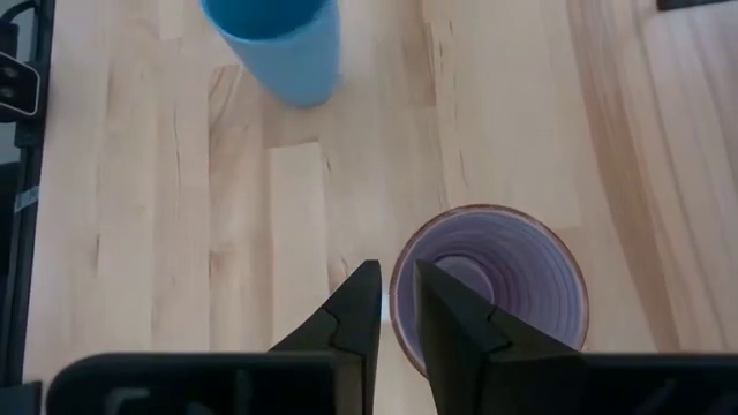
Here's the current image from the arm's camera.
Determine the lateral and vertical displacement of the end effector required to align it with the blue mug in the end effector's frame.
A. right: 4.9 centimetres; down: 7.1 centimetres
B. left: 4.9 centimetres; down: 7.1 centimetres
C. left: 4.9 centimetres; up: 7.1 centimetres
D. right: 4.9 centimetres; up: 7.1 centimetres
C.
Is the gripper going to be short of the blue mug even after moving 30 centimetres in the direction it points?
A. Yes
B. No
B.
